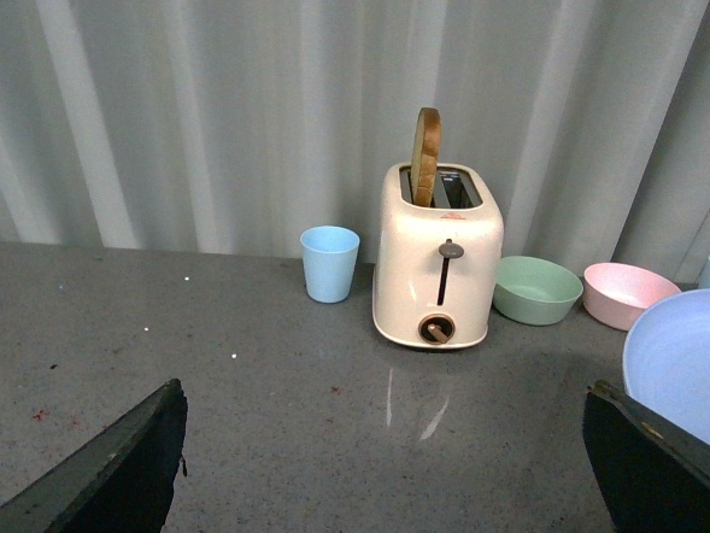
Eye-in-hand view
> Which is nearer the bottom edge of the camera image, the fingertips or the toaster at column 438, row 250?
the fingertips
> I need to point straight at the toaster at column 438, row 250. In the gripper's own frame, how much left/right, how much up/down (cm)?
9.0cm to the right; 13.1cm down
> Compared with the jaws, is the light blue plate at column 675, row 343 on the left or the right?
right
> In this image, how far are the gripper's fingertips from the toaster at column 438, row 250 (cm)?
roughly 39.6cm
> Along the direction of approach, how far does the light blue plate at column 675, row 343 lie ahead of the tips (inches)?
roughly 8.6in
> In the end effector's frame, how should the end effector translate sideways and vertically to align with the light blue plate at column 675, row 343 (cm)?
24.8cm to the right; 14.3cm down
